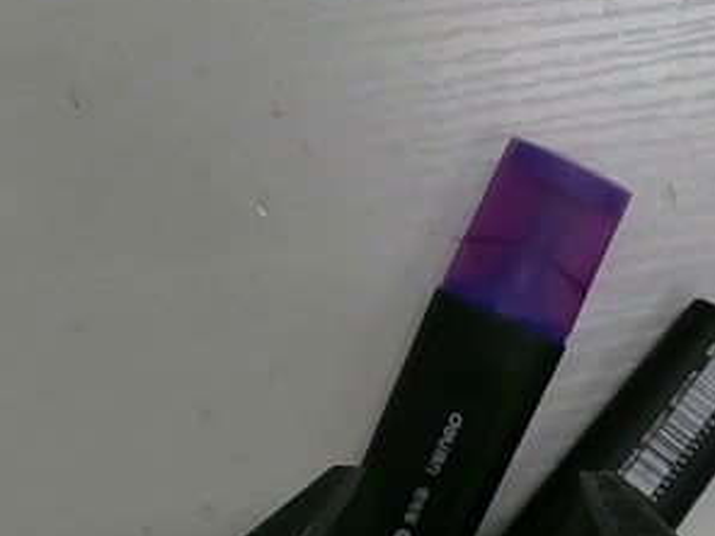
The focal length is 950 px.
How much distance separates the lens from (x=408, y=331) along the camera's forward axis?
7.58 inches

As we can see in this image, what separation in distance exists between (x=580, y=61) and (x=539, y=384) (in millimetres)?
66

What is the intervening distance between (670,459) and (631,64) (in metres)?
0.079

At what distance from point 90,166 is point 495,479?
0.331ft

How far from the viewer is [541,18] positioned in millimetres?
193

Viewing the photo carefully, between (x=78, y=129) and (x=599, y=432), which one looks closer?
(x=599, y=432)

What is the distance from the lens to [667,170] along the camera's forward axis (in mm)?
189

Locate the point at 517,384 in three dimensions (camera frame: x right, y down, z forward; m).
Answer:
(0.030, 0.022, 0.176)

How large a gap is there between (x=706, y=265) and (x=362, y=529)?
0.094m

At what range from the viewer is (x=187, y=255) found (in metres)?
0.198

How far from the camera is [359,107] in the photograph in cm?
19.6

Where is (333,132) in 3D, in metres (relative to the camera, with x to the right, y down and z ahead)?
(-0.004, -0.027, 0.196)

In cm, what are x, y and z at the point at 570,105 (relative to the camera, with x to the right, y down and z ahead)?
(4.3, -3.3, 19.1)

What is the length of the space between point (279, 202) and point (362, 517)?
7.7 centimetres

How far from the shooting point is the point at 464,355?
0.176 metres

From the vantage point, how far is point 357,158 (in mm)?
195

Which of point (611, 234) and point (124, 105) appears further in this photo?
point (124, 105)

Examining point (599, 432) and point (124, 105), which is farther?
point (124, 105)

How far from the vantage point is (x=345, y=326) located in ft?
0.636

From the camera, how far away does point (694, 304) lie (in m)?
0.181

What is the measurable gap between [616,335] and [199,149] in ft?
0.299
